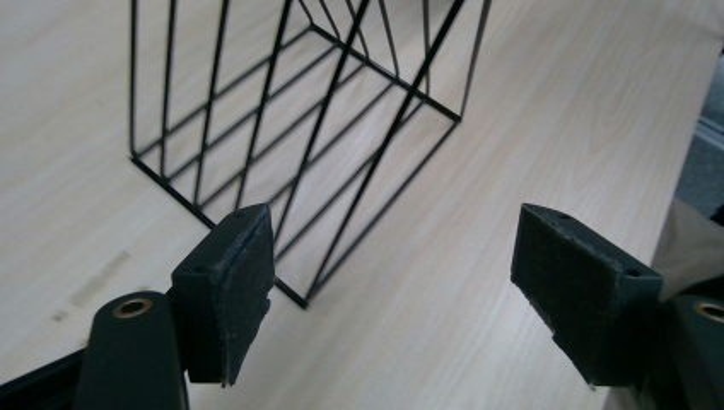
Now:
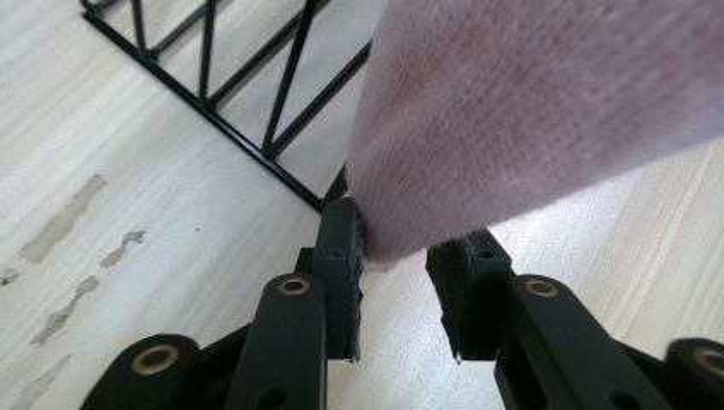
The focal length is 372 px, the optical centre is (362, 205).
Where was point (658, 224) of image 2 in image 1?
[499, 280]
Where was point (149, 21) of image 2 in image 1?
[168, 159]
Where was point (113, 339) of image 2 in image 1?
hidden
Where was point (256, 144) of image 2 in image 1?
hidden
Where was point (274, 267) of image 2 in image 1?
hidden
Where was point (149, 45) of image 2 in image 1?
[166, 174]
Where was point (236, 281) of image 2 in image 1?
hidden
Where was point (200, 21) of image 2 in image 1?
[199, 159]
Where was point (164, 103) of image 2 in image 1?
[172, 208]
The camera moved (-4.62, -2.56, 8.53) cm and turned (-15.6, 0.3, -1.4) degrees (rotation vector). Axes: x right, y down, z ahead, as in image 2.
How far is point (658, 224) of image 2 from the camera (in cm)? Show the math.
In image 1: (499, 280)
Lens distortion: small
With the camera's turn undone = (499, 280) rotated by (15.6, -0.3, 1.4) degrees = (494, 181)
Shift in x = 494 - 658 = -164 px
Pixels from centre = 494 - 362 = 132 px
Depth = (focal length * move right - pixels from centre * move ahead) / shift = (372 * (-4.62) - 132 * 8.53) / (-164) = (-1718.64 - 1125.96) / (-164) = -2844.6 / (-164) = 17.3 cm
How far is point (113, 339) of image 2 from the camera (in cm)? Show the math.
In image 1: hidden, so can't triangulate
Estimated depth ~ 13.6 cm
